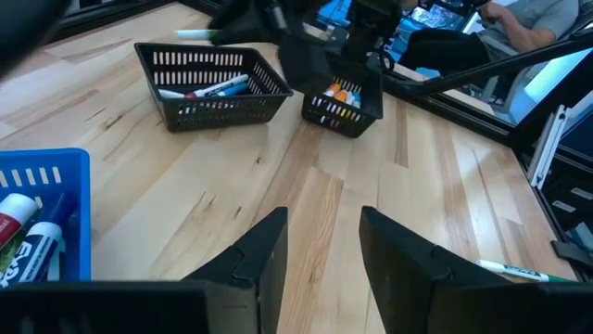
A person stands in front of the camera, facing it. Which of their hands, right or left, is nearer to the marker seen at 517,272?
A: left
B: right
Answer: A
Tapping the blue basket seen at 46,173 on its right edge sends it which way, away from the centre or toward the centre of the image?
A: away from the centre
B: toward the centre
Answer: A
